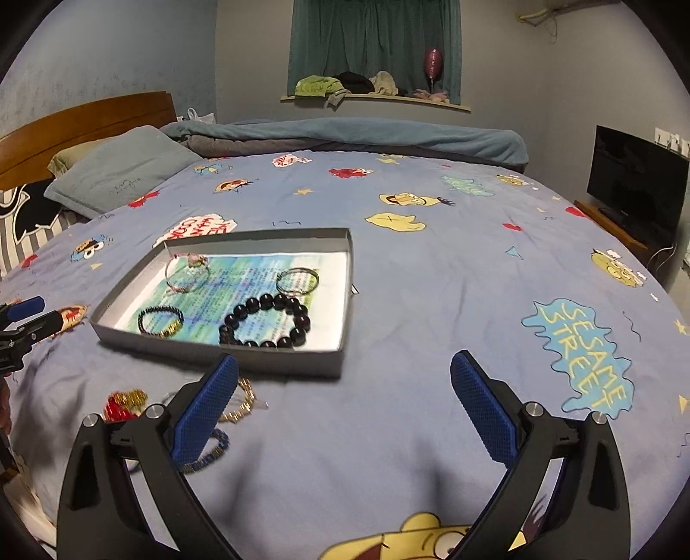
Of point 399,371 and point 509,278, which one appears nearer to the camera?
point 399,371

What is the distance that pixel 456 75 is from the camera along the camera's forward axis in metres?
1.555

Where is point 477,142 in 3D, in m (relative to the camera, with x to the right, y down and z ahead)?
(0.590, -0.609, 0.926)

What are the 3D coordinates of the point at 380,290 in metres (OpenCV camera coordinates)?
(0.041, 0.009, 0.280)

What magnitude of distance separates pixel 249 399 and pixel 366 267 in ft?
0.667

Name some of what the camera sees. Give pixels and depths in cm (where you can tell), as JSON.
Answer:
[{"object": "cartoon-print bedspread", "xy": [431, 275], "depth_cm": 29.9}, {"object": "grey shallow box", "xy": [268, 360], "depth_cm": 18.4}, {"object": "black bead bracelet", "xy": [265, 320]}]

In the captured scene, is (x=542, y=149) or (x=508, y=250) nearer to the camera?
(x=508, y=250)

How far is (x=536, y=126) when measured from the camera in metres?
1.592

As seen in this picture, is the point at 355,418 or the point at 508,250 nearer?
the point at 355,418

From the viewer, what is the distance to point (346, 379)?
19.1cm

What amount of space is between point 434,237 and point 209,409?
0.370 metres

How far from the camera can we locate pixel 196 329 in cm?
23.9

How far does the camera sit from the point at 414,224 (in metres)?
0.418

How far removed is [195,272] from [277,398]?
23.5 cm

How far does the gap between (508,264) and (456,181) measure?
0.457 m

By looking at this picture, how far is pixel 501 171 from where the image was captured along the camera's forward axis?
33.86 inches

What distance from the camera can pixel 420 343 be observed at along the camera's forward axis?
0.713ft

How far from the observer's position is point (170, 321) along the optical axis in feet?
0.812
